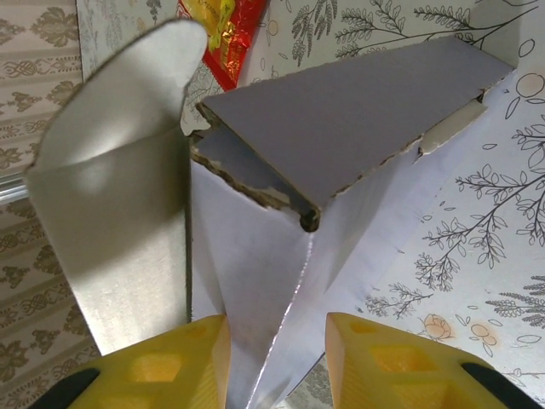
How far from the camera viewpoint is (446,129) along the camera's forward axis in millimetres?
92

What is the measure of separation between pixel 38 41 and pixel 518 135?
62.1 centimetres

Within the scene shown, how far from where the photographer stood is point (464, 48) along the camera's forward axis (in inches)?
5.20

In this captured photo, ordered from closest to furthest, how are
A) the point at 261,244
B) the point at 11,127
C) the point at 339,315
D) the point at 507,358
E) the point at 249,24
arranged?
the point at 261,244 → the point at 339,315 → the point at 507,358 → the point at 249,24 → the point at 11,127

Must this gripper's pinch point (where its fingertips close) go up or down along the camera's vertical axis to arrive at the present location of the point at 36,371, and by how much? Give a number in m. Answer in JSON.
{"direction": "down", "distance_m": 0.268}

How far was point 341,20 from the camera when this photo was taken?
177 millimetres

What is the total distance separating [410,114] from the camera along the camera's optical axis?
0.273 feet

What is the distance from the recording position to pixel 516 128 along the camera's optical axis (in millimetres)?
136

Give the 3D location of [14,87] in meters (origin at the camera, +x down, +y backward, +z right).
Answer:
(-0.191, -0.537, -0.425)

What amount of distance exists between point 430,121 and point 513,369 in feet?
0.559

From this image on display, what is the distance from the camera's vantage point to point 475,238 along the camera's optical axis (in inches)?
6.56

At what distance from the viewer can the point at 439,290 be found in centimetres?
19.4

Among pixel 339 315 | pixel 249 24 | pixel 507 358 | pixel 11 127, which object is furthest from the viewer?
pixel 11 127

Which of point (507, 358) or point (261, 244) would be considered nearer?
point (261, 244)

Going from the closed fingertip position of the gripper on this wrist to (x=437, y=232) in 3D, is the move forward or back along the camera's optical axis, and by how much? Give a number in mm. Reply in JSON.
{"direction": "forward", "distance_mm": 88}

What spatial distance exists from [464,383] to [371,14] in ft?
0.540

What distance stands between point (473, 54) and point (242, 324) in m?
0.132

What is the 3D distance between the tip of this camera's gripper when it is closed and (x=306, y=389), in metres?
0.335

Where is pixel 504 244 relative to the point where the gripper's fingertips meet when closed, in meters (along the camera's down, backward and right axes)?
(-0.016, -0.064, 0.109)

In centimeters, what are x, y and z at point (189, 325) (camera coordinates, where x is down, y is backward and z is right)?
(3.0, -8.2, -2.1)

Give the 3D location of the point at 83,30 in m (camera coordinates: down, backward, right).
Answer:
(-0.254, -0.480, -0.279)

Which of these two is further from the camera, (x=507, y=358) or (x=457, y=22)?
(x=507, y=358)

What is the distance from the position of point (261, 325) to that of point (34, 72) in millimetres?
644

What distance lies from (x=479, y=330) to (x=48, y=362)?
71.8cm

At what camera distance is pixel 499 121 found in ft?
0.460

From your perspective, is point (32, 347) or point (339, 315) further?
point (32, 347)

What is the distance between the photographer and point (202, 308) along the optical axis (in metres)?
0.099
